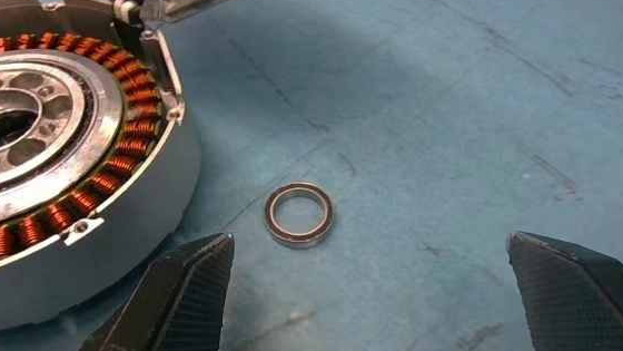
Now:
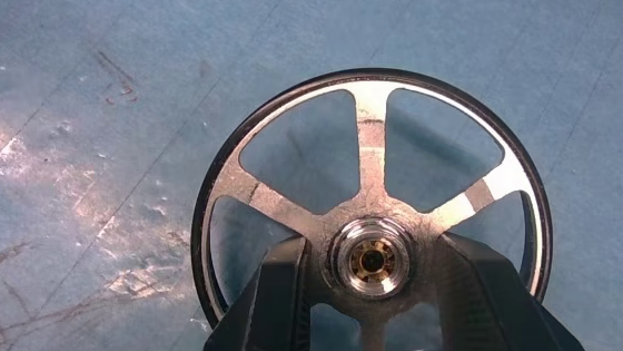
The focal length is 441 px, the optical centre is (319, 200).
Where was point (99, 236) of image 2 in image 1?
hidden
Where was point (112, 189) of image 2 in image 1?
hidden
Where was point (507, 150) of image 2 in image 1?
out of view
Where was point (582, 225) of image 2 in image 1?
out of view
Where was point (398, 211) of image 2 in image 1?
out of view
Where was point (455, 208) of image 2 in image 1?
out of view
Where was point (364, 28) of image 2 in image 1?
out of view
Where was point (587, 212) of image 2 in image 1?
out of view
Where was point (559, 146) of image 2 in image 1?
out of view
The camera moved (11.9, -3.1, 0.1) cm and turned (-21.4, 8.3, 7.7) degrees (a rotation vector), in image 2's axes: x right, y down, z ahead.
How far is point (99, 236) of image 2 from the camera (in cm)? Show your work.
Same point in image 1: hidden, so can't triangulate
Estimated depth ≈ 12.9 cm
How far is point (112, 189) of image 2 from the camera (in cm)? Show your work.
Same point in image 1: hidden, so can't triangulate
Estimated depth ≈ 13.2 cm
